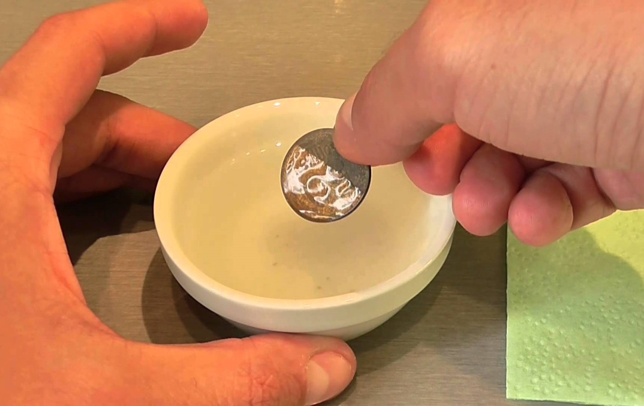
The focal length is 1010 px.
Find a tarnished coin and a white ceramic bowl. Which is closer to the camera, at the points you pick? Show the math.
Tarnished coin: pixel (322, 179), depth ≈ 31.4 cm
White ceramic bowl: pixel (288, 310), depth ≈ 26.9 cm
Compare the depths: 26.9 < 31.4
Answer: white ceramic bowl
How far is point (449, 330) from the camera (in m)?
0.308
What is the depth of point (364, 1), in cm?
42.8
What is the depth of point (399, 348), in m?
0.304
